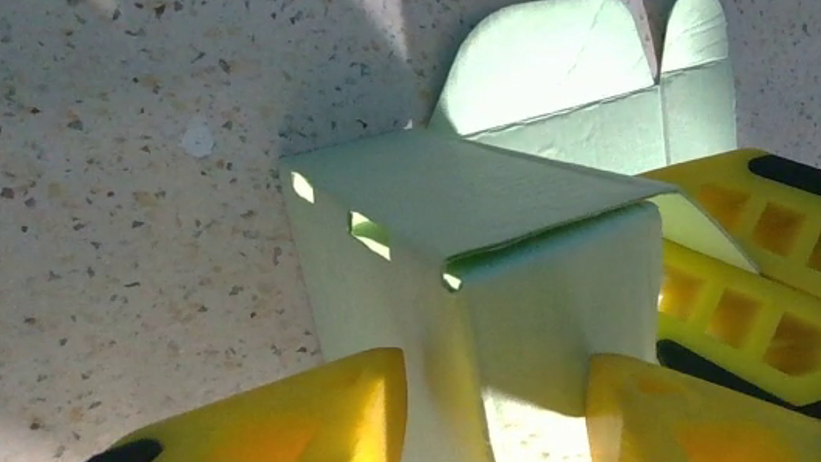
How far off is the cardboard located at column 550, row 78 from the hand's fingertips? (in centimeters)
About 12.3 centimeters from the cardboard located at column 550, row 78.
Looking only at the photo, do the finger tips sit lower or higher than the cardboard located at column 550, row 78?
The finger tips are lower in the photo.
